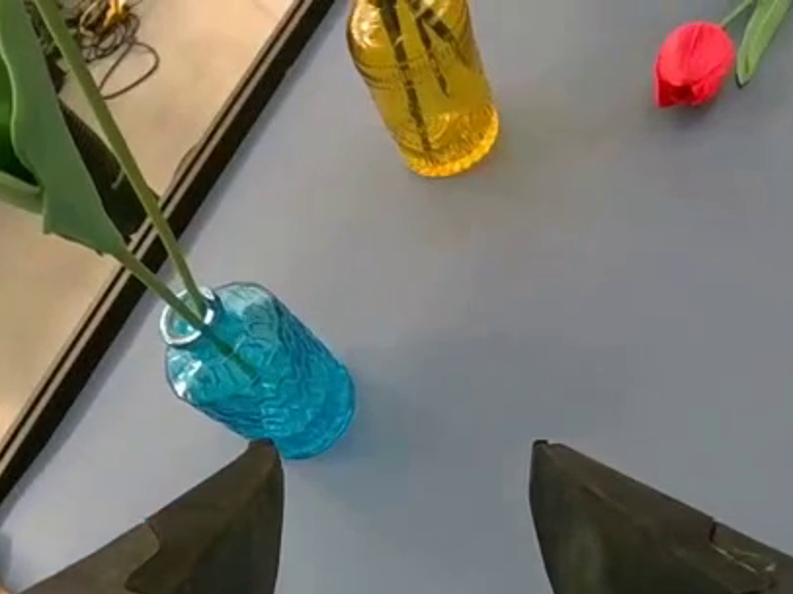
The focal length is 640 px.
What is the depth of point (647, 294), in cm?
29.8
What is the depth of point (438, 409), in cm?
31.6
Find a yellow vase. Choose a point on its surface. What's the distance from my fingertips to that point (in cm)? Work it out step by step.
Where the fingertips would meet: at (410, 468), depth ≈ 11.0 cm
Yellow vase: at (413, 40), depth ≈ 30.8 cm
Ahead = object depth − fingertip depth = 30.8 − 11.0 = 19.8 cm
Right of the fingertips ≈ 2.0 cm
Down from the fingertips ≈ -17.4 cm
Distance = √(ahead² + right² + down²) = √(19.8² + 2.0² + (-17.4)²) = 26.4 cm
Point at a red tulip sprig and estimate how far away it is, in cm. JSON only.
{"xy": [700, 55], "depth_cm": 30.9}
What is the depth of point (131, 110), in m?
2.162
